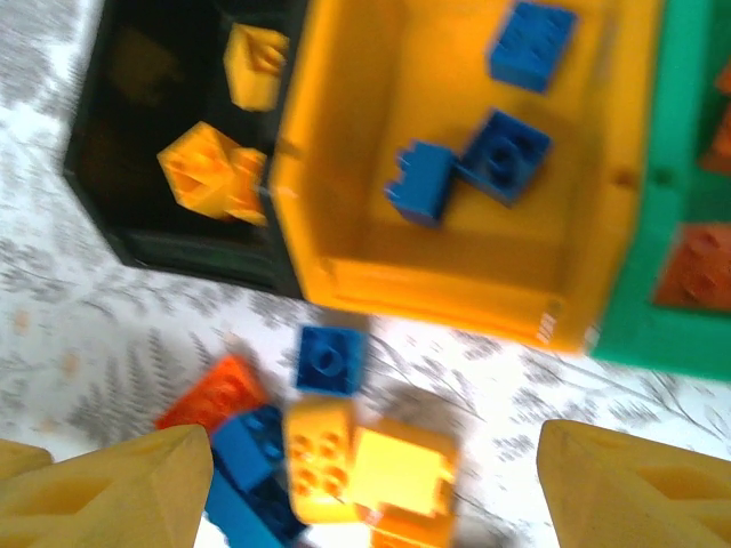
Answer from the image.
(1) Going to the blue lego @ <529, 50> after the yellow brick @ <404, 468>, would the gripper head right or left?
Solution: right
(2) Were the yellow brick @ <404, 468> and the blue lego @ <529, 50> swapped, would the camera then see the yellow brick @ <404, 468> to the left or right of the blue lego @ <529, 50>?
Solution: right
